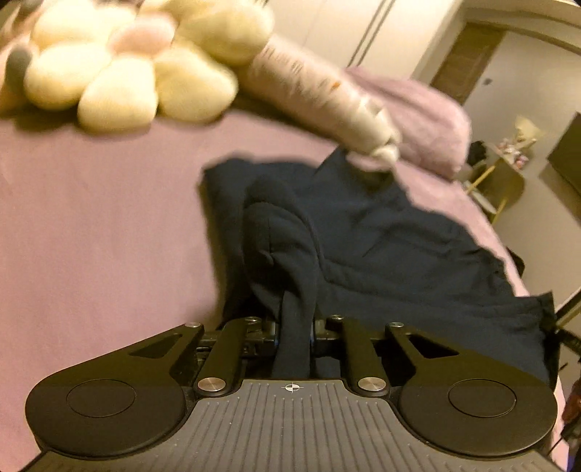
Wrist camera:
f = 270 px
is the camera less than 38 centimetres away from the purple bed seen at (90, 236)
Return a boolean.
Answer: true
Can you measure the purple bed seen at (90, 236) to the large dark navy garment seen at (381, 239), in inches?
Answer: Around 12.4 inches, point to point.
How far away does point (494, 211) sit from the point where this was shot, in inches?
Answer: Maybe 70.0 inches.
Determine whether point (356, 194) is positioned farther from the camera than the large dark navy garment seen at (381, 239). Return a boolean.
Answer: true
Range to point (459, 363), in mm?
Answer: 62 millimetres.
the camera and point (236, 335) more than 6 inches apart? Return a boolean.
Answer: false
